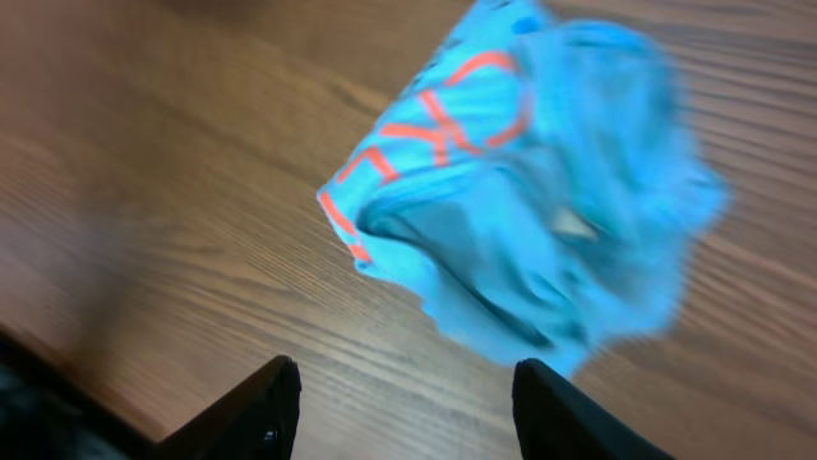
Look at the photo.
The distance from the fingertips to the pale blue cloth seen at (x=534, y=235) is 7 inches.
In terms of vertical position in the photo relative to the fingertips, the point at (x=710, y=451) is further down.
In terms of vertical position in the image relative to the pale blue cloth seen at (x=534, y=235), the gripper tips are further down.
